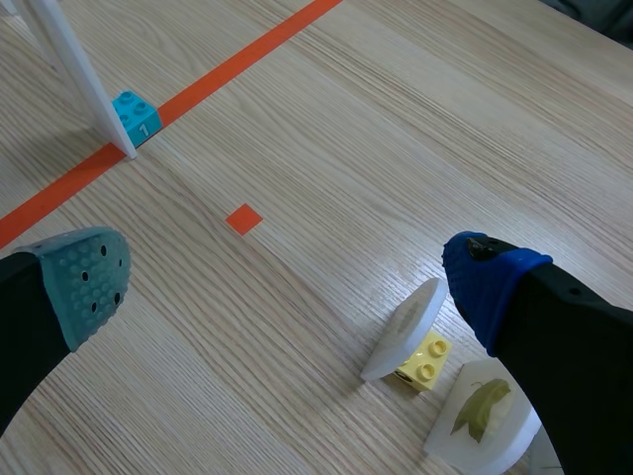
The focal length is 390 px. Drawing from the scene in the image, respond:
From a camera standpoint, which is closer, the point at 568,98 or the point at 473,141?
the point at 473,141

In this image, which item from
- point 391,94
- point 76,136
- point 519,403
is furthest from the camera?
point 391,94

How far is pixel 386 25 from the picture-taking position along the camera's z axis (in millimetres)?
378

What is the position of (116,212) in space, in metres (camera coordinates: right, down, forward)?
(-0.150, -0.017, 0.278)

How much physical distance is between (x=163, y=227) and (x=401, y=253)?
6.75 inches

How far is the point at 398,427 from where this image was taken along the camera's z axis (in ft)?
0.766

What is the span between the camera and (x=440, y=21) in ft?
1.265

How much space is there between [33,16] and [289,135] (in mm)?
173

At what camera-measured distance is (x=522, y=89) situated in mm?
354

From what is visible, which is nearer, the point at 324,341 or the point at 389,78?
the point at 324,341

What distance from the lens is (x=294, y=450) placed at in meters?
0.225

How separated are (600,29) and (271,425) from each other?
0.502 m

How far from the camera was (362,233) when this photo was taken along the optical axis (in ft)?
0.934

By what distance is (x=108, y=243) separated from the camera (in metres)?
0.098

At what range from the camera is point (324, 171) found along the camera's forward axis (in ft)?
0.997

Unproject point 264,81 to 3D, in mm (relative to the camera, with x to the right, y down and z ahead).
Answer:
(-51, -135, 338)

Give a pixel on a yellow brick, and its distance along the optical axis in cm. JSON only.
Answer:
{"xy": [420, 361], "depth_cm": 23.0}

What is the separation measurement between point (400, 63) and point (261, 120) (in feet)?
0.469
